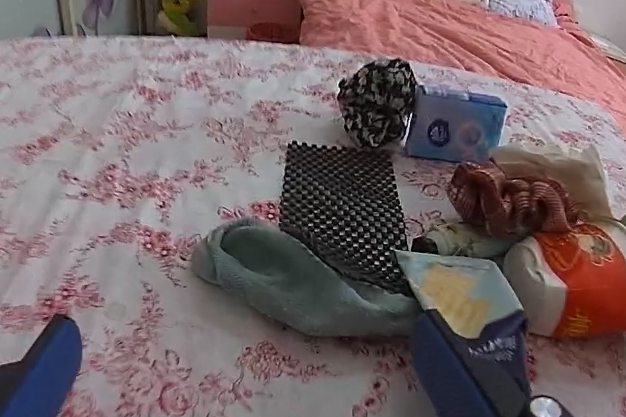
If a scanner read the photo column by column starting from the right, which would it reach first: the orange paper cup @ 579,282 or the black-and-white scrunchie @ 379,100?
the orange paper cup

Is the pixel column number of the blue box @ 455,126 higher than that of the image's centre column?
yes

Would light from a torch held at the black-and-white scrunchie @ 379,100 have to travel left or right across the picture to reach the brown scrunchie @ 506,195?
right

